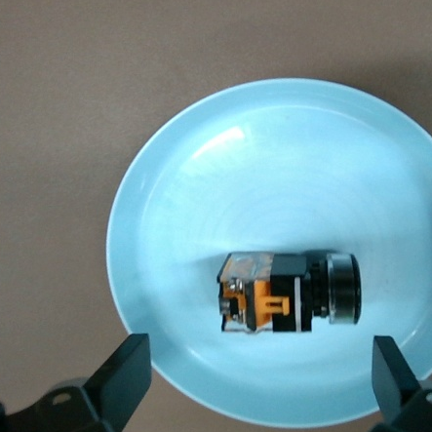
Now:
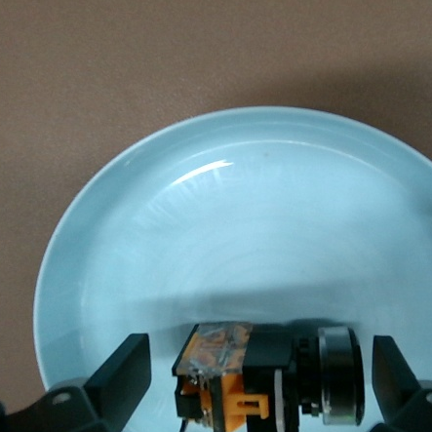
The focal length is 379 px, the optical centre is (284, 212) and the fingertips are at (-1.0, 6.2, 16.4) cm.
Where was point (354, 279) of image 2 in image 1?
[355, 218]
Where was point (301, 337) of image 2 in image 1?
[313, 261]
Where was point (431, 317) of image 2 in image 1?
[414, 249]
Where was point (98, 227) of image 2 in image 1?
[154, 176]
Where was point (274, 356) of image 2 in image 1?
[294, 267]
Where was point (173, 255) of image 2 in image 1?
[212, 197]
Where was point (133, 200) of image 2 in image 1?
[181, 154]
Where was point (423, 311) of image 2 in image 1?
[408, 244]
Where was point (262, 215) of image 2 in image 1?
[284, 165]
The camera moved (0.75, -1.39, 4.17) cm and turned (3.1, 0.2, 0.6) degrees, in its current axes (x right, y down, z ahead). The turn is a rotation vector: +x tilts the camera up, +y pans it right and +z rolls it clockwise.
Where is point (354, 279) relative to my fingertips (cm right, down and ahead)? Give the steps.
Same point in image 1: (355, 218)
Lens distortion: small
Corrected for the turn = (355, 218) rotated by (-3.1, -0.2, -0.6) degrees = (354, 238)
Parallax in y = 238 - 279 = -41 px
Pixels from centre = 238 - 212 = 26 px
Depth = (focal length * move down - pixels from centre * move ahead) / parallax = (379 * (-1.39) - 26 * 4.17) / (-41) = (-526.81 - 108.42) / (-41) = -635.23 / (-41) = 15.5 cm
Right of the camera = (x - centre x) * depth / focal length = (354 - 284) * 15.5 / 379 = 2.9 cm
Down from the camera = (y - centre y) * depth / focal length = (279 - 212) * 15.5 / 379 = 2.7 cm
Offset = (right, down, depth) - fingertips = (2.9, 2.7, 15.5) - (-1.0, 6.2, 16.4) = (3.9, -3.5, -0.9) cm
Between the fingers? no
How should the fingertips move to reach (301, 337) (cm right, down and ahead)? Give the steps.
Same point in image 1: (313, 261)
Lens distortion: small
Corrected for the turn = (313, 261) rotated by (-3.1, -0.2, -0.6) degrees = (313, 282)
Parallax in y = 282 - 337 = -55 px
Pixels from centre = 282 - 212 = 70 px
Depth = (focal length * move down - pixels from centre * move ahead) / parallax = (379 * (-1.39) - 70 * 4.17) / (-55) = (-526.81 - 291.9) / (-55) = -818.71 / (-55) = 14.9 cm
Right of the camera = (x - centre x) * depth / focal length = (301 - 284) * 14.9 / 379 = 0.7 cm
Down from the camera = (y - centre y) * depth / focal length = (337 - 212) * 14.9 / 379 = 4.9 cm
Offset = (right, down, depth) - fingertips = (0.7, 4.9, 14.9) - (-1.0, 6.2, 16.4) = (1.7, -1.3, -1.5) cm
Between the fingers? maybe
